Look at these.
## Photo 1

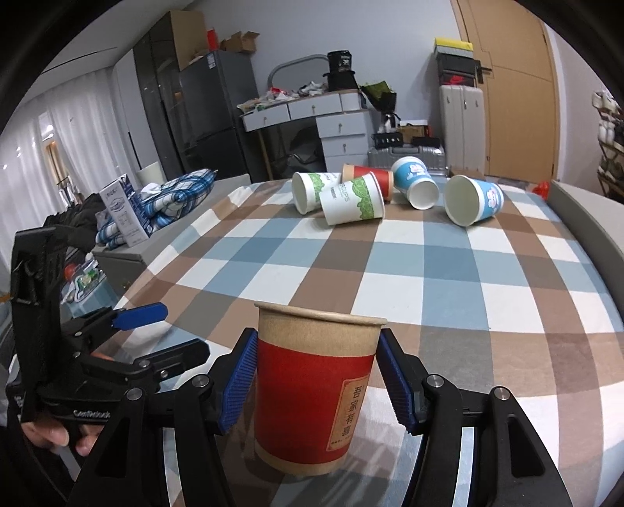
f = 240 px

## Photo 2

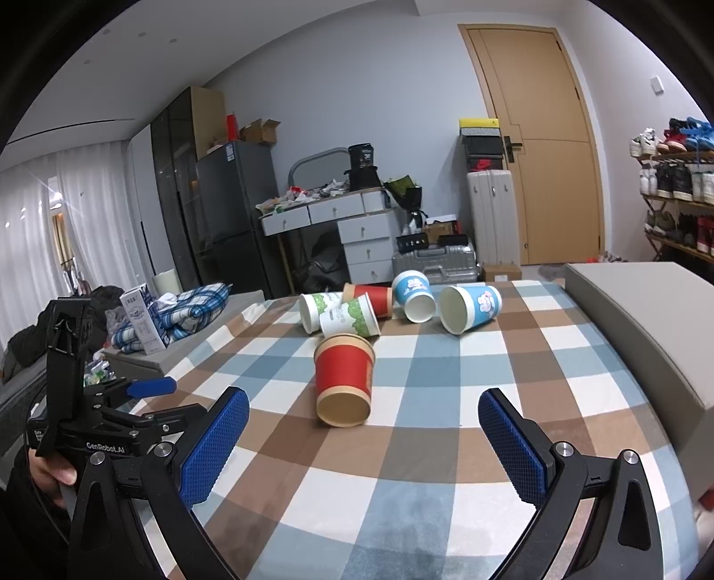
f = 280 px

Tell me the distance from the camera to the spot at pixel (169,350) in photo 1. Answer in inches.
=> 4.8 inches or so.
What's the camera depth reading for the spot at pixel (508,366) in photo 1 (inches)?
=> It's roughly 5.3 inches from the lens.
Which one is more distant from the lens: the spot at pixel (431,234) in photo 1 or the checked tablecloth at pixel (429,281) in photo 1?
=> The spot at pixel (431,234) in photo 1, by depth.
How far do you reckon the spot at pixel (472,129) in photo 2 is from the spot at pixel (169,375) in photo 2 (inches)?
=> Just about 74.0 inches.
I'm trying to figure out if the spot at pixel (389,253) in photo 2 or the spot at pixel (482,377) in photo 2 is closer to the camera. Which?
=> The spot at pixel (482,377) in photo 2, I think.
